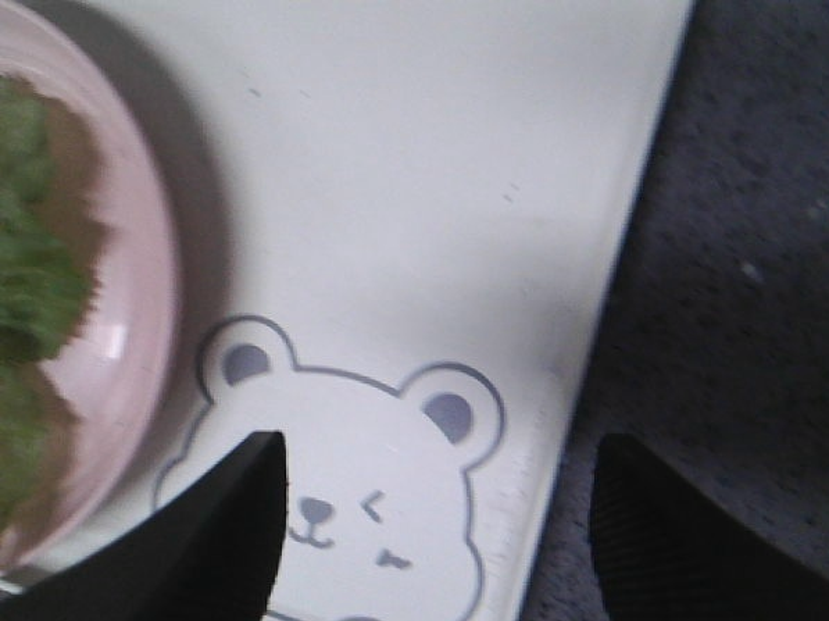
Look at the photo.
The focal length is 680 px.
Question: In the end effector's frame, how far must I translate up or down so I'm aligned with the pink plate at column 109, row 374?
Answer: 1.3 inches down

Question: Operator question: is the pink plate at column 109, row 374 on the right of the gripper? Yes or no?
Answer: no

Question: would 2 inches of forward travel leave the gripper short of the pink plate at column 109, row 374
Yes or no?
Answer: yes

